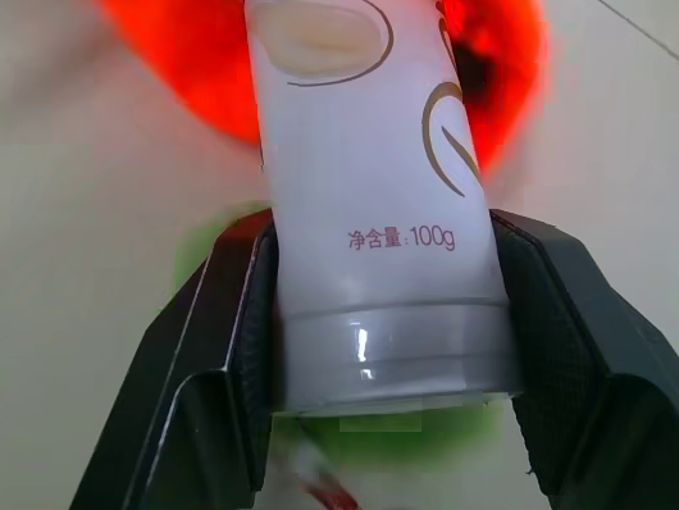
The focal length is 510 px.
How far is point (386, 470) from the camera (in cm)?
9.4
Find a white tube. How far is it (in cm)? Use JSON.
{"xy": [392, 288], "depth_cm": 7.3}
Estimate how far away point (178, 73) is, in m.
0.137
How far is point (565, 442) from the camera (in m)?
0.064
